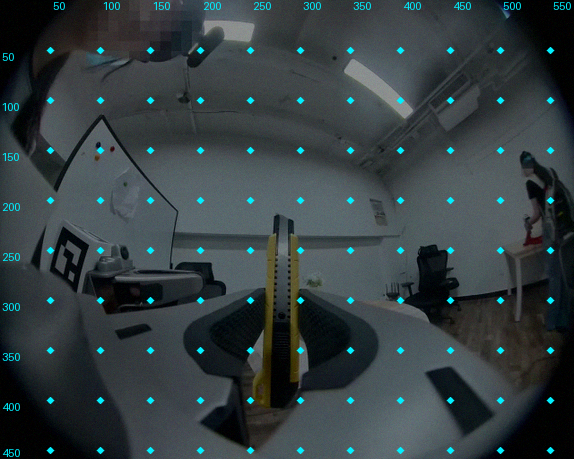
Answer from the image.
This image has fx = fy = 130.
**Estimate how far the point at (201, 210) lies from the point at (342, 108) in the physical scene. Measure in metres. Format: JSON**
{"answer_m": 2.62}

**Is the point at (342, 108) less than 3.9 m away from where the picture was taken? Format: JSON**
{"answer": true}

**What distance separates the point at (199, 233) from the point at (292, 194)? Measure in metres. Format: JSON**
{"answer_m": 1.28}

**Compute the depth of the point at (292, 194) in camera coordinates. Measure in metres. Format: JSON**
{"answer_m": 1.87}

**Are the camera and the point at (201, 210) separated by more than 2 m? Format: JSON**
{"answer": false}

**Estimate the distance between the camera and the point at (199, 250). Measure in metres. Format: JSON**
{"answer_m": 1.36}

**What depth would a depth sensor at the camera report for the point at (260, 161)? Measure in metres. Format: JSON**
{"answer_m": 1.90}

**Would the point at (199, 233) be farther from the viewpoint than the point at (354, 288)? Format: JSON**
{"answer": false}

